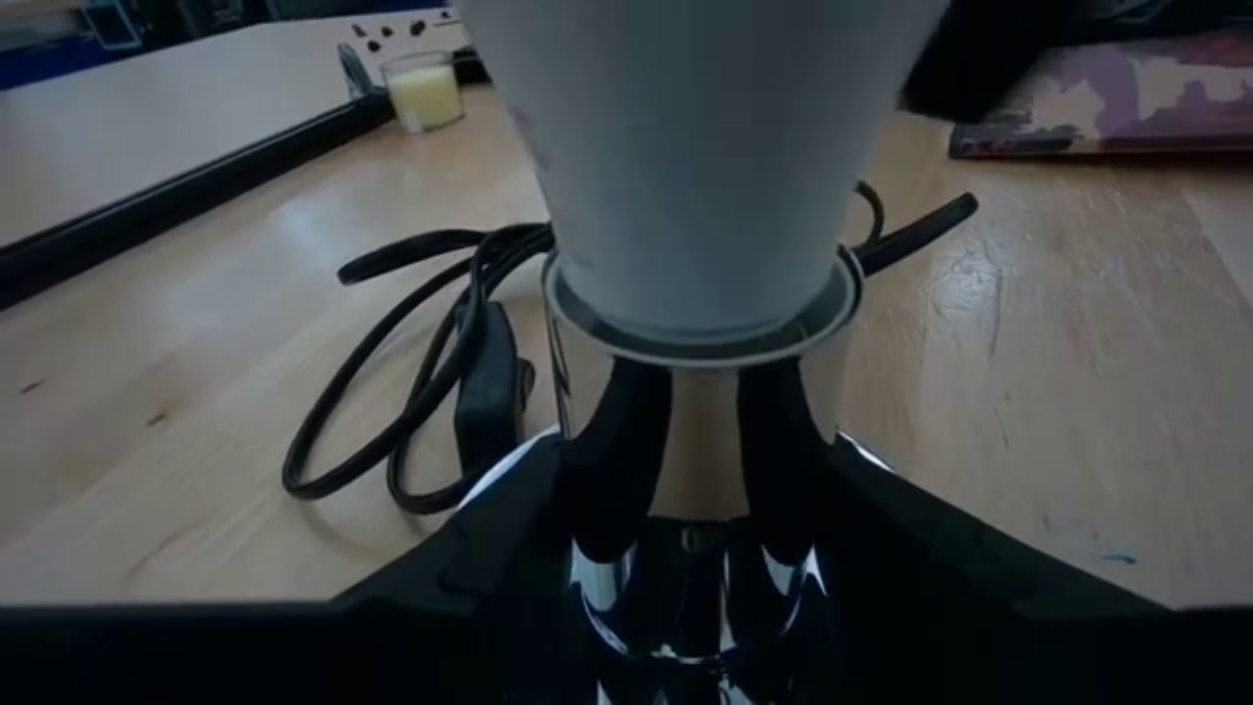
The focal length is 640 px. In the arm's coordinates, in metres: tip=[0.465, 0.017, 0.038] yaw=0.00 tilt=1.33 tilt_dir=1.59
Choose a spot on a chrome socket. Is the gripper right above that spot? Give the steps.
Chrome socket: at (690, 461)
Where the gripper would land: (694, 606)
Gap right in the image: about 0.000 m
Gap up in the image: about -0.020 m, ignoring height (the point only appears above the landing spot because of the viewpoint)
Image right, in the arm's axes = (cos(yaw), sin(yaw)) = (cos(0.00), sin(0.00)) = (1.000, 0.000)
Image up, in the arm's axes = (-sin(yaw), cos(yaw)) = (0.000, 1.000)
Move = gap right * image right + gap up * image up = 0.000 * (1.000, 0.000) + (-0.020) * (0.000, 1.000) = (0.000, -0.020) m
Goal = tip + move = (0.465, 0.017) + (0.000, -0.020) = (0.465, -0.003) m
Length of the move = sqrt(0.000^2 + (-0.020)^2) = 0.02000 m
Lined up (within 0.02 m)? 0.02000 >= 0.02, so no
